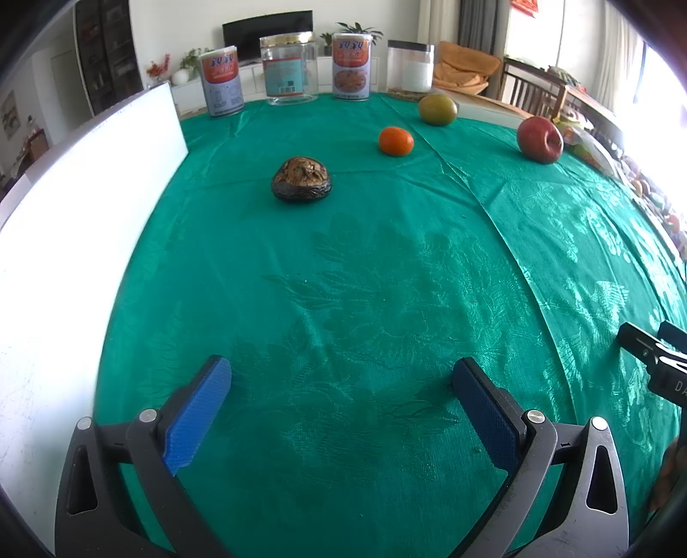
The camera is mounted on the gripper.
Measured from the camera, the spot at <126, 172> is 14 centimetres away.
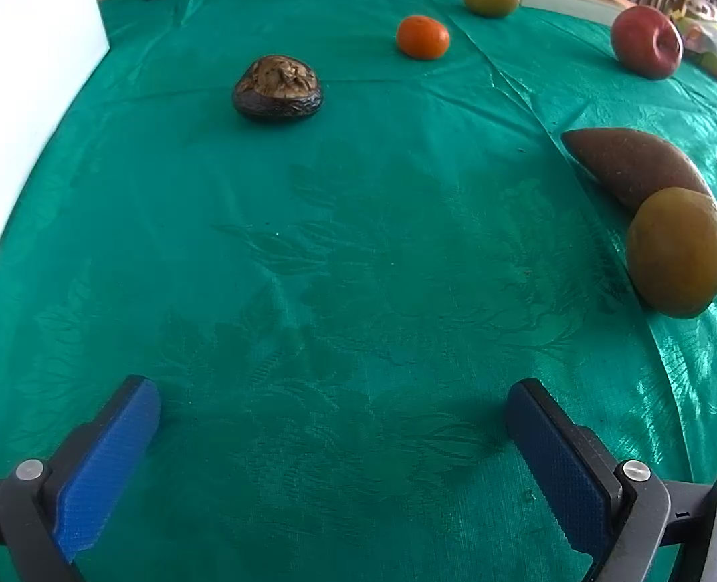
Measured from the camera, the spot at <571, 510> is 7 centimetres away.
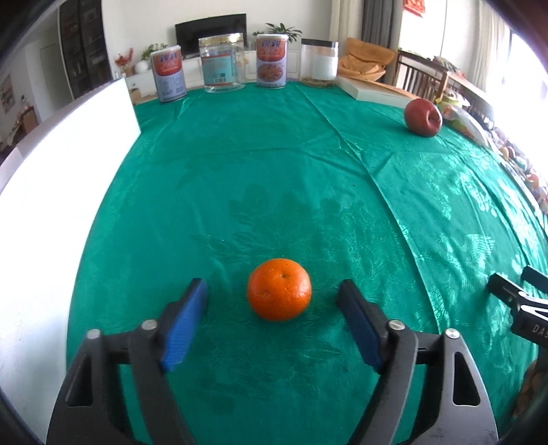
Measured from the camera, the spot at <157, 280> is 12 centimetres away.
